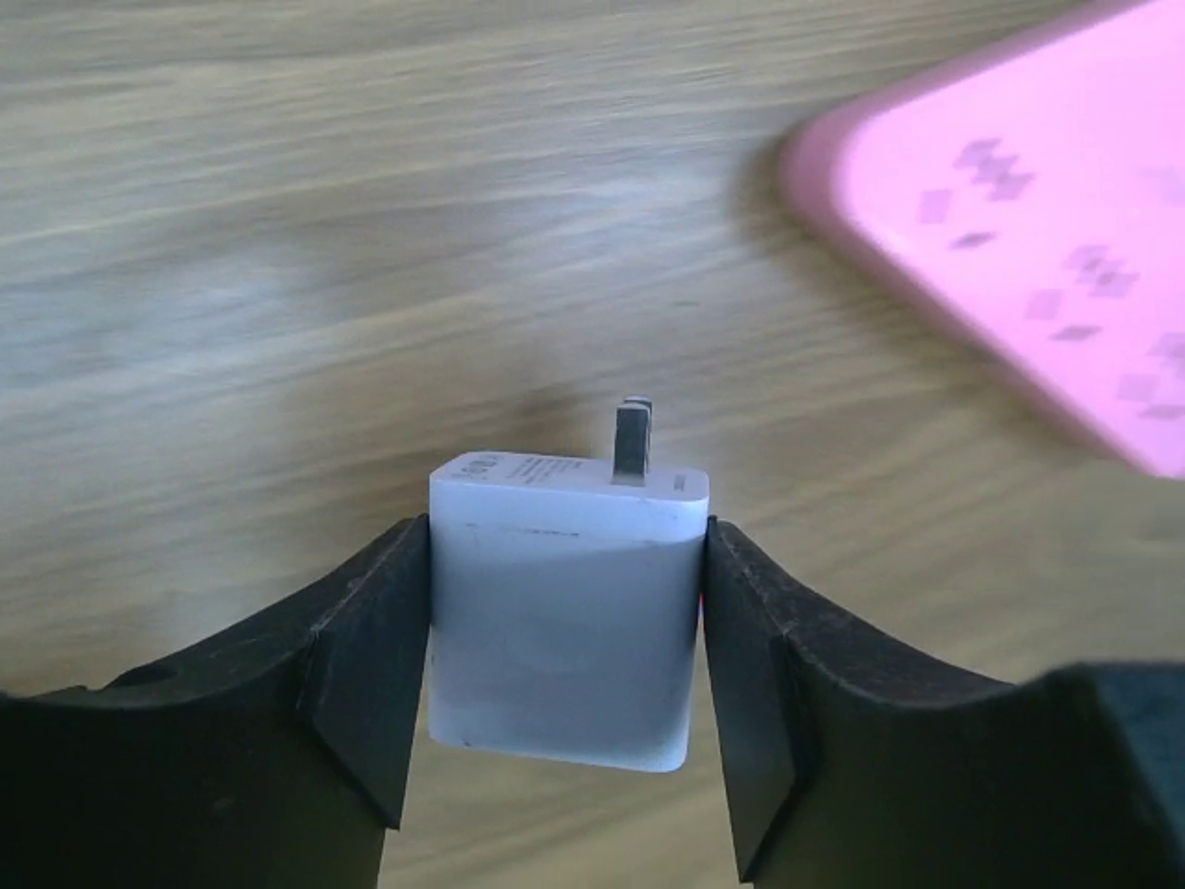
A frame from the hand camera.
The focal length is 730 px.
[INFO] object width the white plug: 2 inches.
